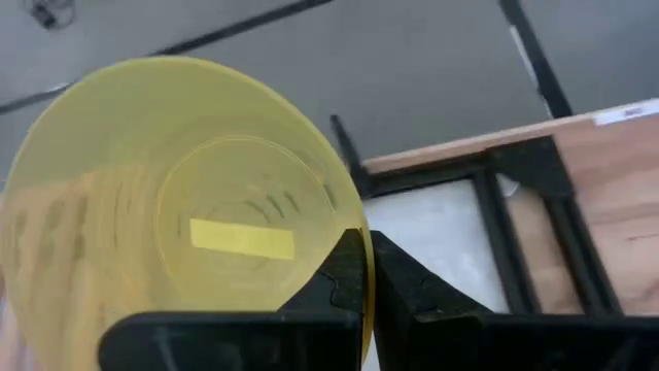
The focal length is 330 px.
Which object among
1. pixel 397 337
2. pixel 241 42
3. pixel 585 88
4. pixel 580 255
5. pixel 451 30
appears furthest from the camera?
pixel 241 42

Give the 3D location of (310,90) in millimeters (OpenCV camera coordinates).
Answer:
(-98, -407, 1392)

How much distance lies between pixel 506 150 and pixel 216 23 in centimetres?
176.1

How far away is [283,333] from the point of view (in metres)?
0.034

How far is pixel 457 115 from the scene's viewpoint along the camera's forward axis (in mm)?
1187

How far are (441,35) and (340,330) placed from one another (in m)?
1.509

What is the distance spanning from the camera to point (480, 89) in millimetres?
1209

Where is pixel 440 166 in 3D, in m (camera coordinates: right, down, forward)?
(0.108, -0.022, 0.339)

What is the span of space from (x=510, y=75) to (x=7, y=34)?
9.364ft

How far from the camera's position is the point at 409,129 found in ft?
3.978

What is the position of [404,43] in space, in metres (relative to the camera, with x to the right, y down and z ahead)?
(0.288, -0.591, 1.366)

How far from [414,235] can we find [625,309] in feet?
0.581

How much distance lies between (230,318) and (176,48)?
6.431 feet

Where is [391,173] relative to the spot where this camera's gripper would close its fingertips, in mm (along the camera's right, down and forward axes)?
(49, -33, 235)

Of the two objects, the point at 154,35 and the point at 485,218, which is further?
the point at 154,35

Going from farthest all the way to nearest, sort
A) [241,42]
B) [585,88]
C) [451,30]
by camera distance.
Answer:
[241,42], [451,30], [585,88]

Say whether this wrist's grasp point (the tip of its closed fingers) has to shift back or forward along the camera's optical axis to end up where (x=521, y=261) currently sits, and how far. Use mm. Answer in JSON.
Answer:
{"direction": "forward", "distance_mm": 177}

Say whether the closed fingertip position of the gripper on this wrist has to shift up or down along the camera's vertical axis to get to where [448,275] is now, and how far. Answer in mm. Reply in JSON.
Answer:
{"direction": "down", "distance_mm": 65}

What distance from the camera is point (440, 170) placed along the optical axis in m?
0.338

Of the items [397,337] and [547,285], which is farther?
[547,285]

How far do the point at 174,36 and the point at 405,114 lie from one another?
1305 mm

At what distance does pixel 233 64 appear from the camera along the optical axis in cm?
155.4

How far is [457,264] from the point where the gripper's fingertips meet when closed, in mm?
243

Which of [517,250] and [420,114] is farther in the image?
[420,114]

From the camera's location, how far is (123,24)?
6.086 ft

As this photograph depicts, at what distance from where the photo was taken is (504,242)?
30.1 centimetres

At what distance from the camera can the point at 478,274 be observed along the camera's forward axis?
1.021 feet
